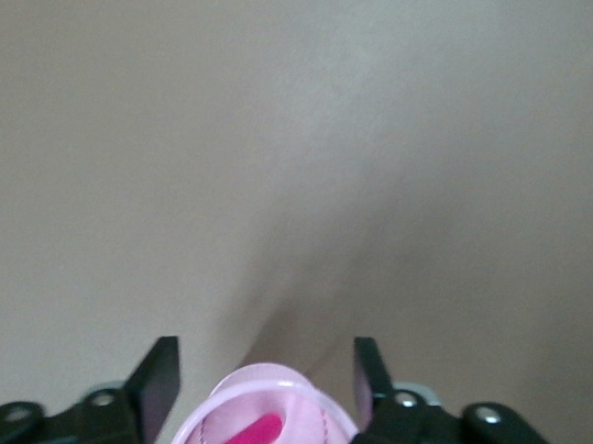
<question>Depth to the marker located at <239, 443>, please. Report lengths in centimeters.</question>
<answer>The depth is 20.4 centimeters.</answer>
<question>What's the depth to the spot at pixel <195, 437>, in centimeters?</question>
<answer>The camera is 21.0 centimeters from the spot at pixel <195, 437>.</answer>
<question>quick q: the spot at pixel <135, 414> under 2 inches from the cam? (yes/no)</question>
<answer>no</answer>
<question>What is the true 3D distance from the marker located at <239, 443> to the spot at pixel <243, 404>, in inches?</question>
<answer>Roughly 2.3 inches.</answer>
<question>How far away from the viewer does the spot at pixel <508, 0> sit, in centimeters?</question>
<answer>Maybe 36.5 centimeters.</answer>
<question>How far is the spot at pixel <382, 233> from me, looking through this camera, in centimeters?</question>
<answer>The depth is 30.6 centimeters.</answer>
